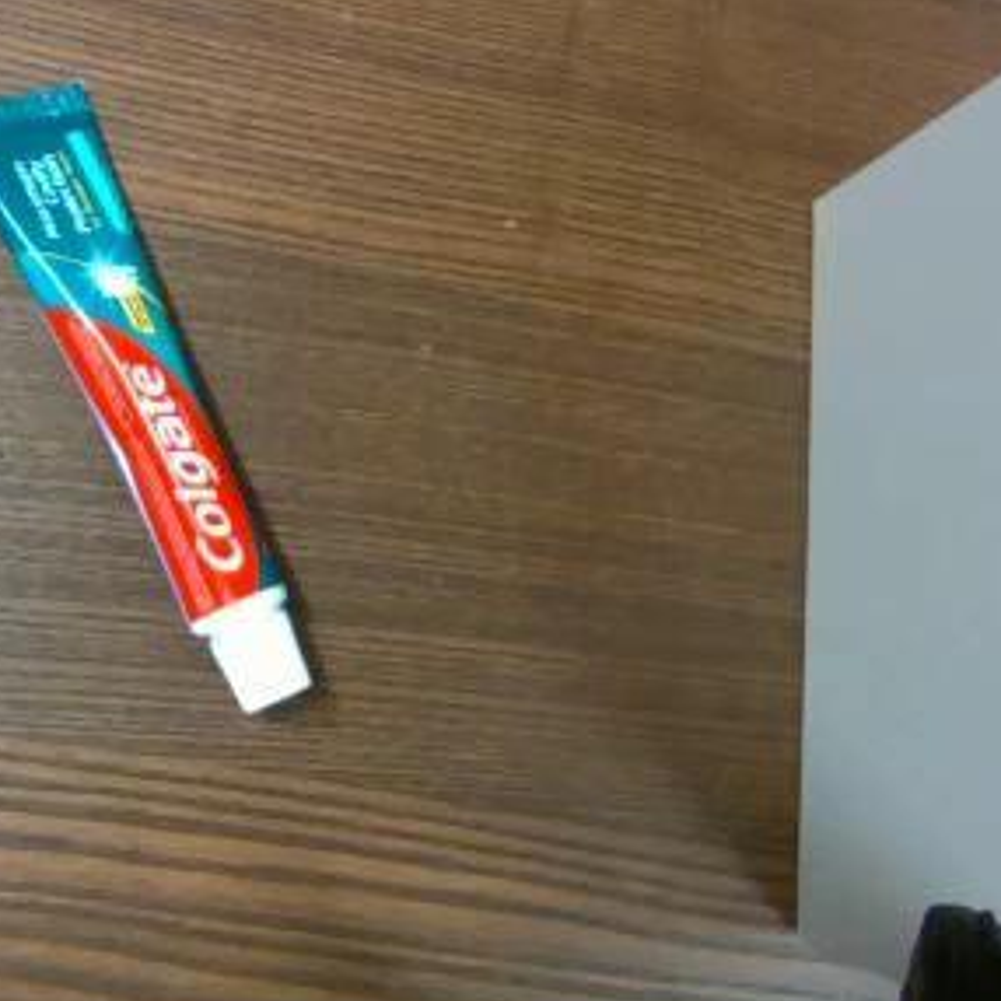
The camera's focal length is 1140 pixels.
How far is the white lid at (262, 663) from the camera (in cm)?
23.8
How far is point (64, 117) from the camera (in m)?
0.25
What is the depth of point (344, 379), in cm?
26.4
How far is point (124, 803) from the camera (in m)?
0.25
